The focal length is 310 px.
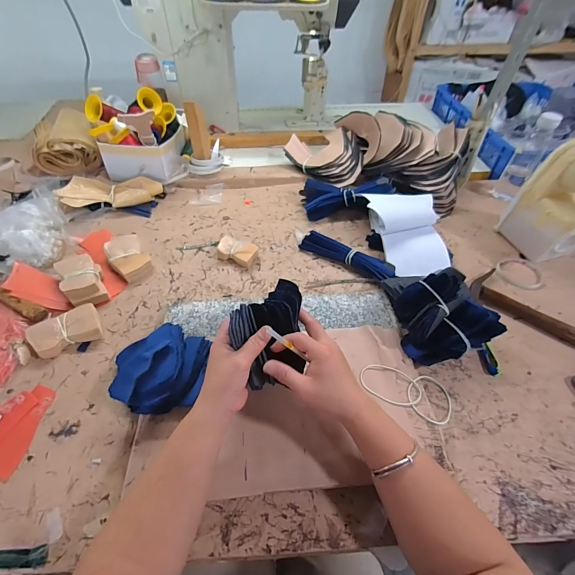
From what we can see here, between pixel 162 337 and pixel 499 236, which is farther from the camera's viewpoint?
pixel 499 236

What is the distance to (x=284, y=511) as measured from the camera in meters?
0.370

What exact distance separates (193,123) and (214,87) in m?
0.232

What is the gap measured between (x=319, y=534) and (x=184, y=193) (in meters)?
0.751

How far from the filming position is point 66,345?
0.507 metres

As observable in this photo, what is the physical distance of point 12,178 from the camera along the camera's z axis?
0.779 m

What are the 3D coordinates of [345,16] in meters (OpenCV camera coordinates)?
(0.152, -0.712, 0.812)

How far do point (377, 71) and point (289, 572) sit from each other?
2527mm

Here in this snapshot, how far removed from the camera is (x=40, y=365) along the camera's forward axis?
48.3 cm

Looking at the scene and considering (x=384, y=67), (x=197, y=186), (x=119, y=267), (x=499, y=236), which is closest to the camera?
(x=119, y=267)

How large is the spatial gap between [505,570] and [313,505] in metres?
0.190

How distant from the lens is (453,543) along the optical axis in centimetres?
29.6

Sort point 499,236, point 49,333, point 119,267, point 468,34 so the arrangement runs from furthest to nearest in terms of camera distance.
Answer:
point 468,34 → point 499,236 → point 119,267 → point 49,333

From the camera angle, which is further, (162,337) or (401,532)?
(162,337)

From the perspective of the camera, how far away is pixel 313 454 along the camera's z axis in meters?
0.392

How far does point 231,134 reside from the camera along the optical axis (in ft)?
3.092

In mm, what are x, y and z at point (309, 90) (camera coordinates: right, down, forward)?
(69, -609, 957)

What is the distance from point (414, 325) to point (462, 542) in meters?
0.250

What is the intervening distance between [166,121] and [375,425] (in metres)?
0.873

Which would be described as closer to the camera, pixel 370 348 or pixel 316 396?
pixel 316 396

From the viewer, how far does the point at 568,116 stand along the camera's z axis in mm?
1000

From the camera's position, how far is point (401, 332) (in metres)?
0.514

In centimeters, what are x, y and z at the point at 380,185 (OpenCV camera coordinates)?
(21.1, -23.1, 70.3)
